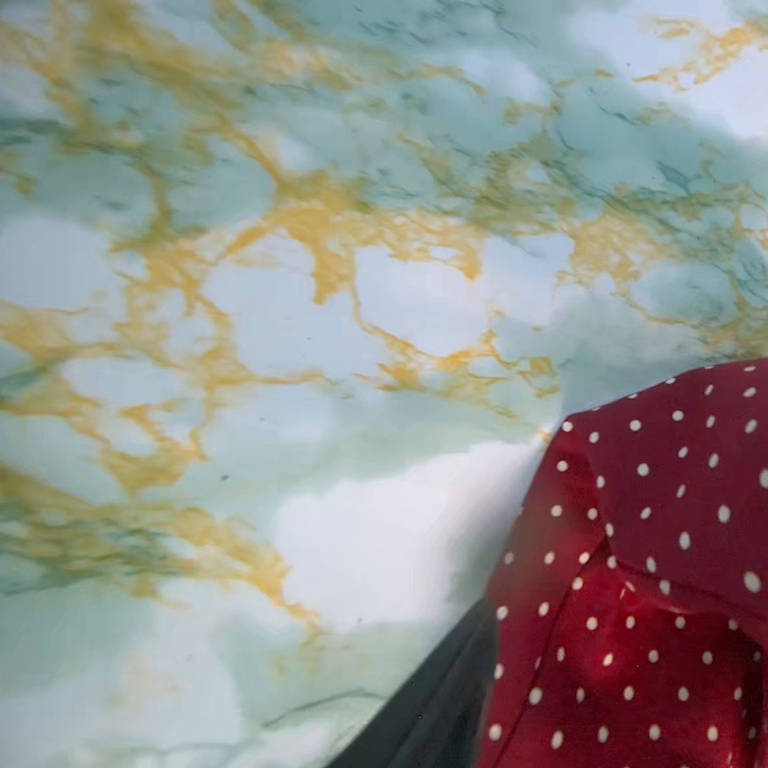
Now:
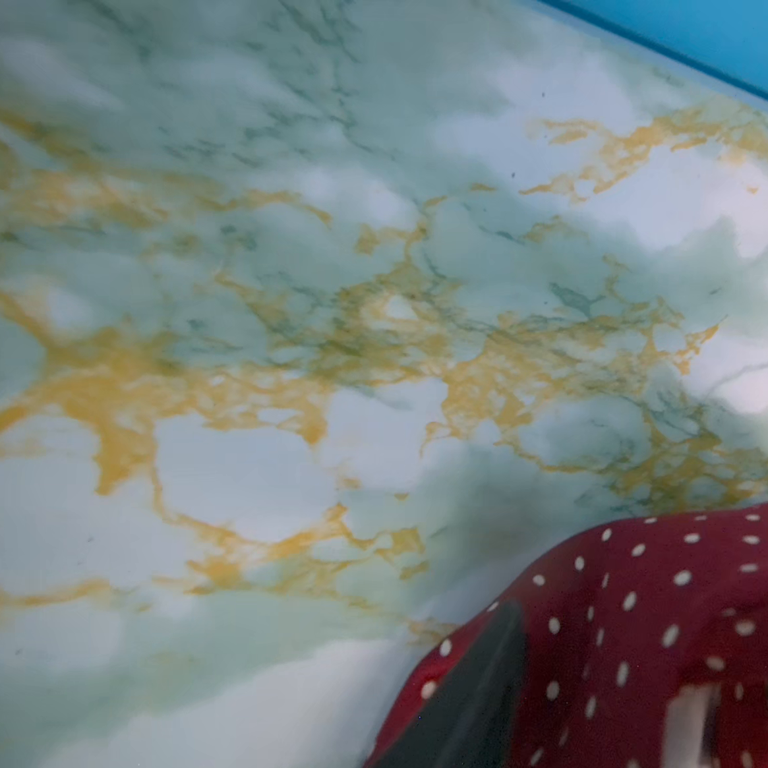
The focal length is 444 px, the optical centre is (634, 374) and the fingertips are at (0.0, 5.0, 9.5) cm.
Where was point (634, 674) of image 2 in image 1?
[763, 423]
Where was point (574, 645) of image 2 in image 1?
[696, 426]
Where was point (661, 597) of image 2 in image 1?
out of view
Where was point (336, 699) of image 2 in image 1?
[487, 486]
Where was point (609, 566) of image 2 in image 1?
[724, 378]
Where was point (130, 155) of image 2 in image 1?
[334, 29]
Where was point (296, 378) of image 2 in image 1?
[458, 223]
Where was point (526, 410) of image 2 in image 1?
[635, 268]
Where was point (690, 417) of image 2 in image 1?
out of view
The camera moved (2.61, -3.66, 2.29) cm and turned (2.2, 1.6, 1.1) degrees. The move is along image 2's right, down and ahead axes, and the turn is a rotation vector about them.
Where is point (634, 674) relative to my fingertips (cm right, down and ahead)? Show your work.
In image 1: (763, 423)
Lens distortion: small
With the camera's turn undone = (763, 423) rotated by (-2.2, -1.6, -1.1) degrees = (751, 438)
Disparity in y = 438 - 674 = -236 px
Pixels from centre = 438 - 374 = 64 px
Depth = (focal length * move down - pixels from centre * move ahead) / disparity = (444 * (-3.66) - 64 * 2.29) / (-236) = (-1625.04 - 146.56) / (-236) = -1771.6 / (-236) = 7.5 cm
Right of the camera ≈ 0.0 cm
Down from the camera ≈ 4.8 cm
Offset = (right, down, depth) - fingertips = (0.0, 4.8, 7.5) - (0.0, 5.0, 9.5) = (0.0, -0.2, -2.0) cm
Between the fingers? maybe
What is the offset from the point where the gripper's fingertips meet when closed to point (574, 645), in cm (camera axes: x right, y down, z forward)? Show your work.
In image 1: (696, 426)
Lens distortion: small
With the camera's turn undone = (696, 426) rotated by (-2.2, -1.6, -1.1) degrees = (685, 442)
Disparity in y = 442 - 645 = -203 px
Pixels from centre = 442 - 374 = 68 px
Depth = (focal length * move down - pixels from centre * move ahead) / disparity = (444 * (-3.66) - 68 * 2.29) / (-203) = (-1625.04 - 155.72) / (-203) = -1780.76 / (-203) = 8.8 cm
Right of the camera ≈ -1.2 cm
Down from the camera ≈ 5.1 cm
Offset = (right, down, depth) - fingertips = (-1.2, 5.1, 8.8) - (0.0, 5.0, 9.5) = (-1.2, 0.1, -0.7) cm
Between the fingers? yes
